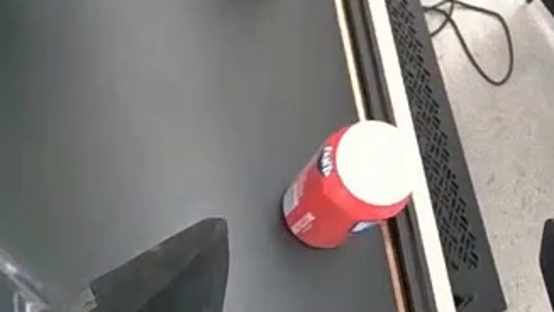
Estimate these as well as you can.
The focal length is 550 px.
**Need depth of point (507, 217) from the camera.**
1459 mm

**How far from the camera would you say point (509, 228) is?**
1450 mm

**Between point (177, 17) and point (544, 253), what's closest to the camera?**
point (544, 253)

**Could you estimate how far point (363, 234) is from the camera?**
451 mm

**At what distance from the camera does point (122, 202) appear?**
417 mm

**If I drew a straight line from point (363, 234) to point (444, 224), how long would it be?**
375 mm

